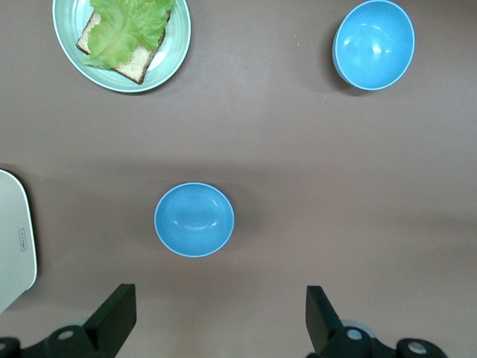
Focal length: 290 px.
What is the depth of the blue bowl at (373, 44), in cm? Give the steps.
Physical size ≈ 12.9 cm
Edges: (339, 27), (409, 62)
Size in the image = √((409 - 339)² + (62 - 27)²) = 78 px
Depth = focal length × physical size / size in the image = 290 × 12.9 / 78 = 48.0 cm
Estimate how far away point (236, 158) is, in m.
0.523
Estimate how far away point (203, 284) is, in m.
0.575
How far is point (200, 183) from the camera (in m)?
0.508
